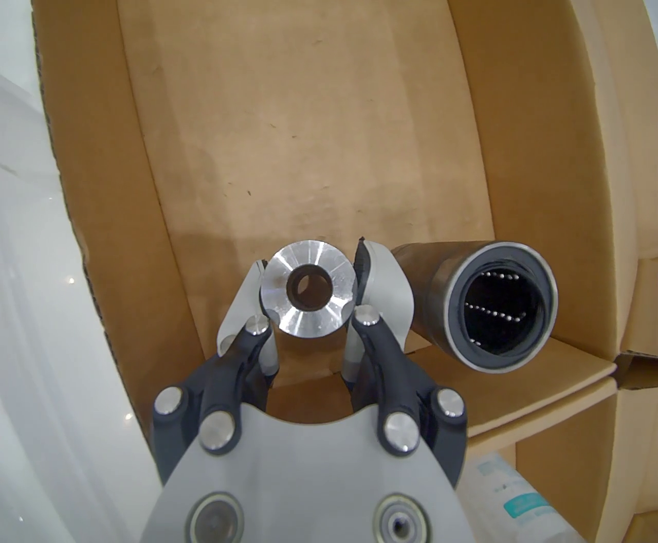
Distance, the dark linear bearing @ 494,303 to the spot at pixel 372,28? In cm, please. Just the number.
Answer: 17.2
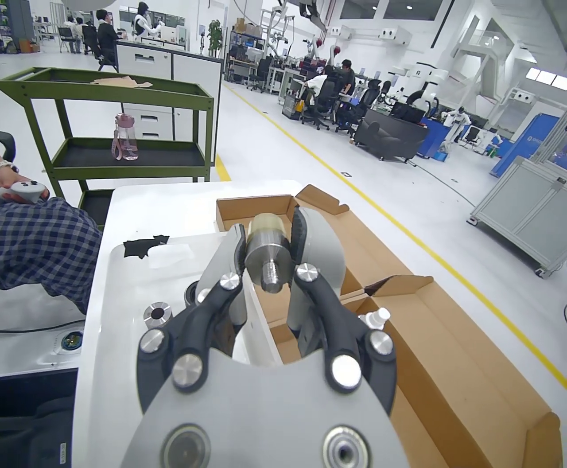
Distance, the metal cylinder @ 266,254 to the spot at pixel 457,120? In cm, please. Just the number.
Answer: 689.9
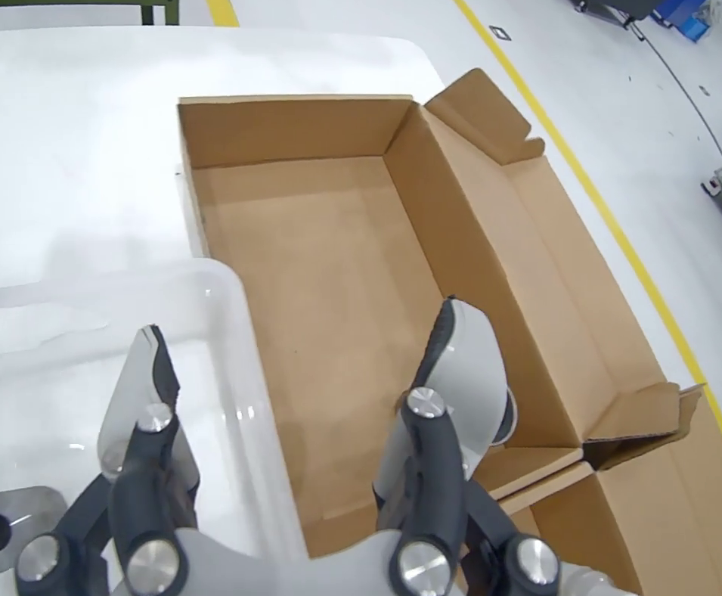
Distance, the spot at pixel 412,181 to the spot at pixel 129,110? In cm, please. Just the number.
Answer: 27.8
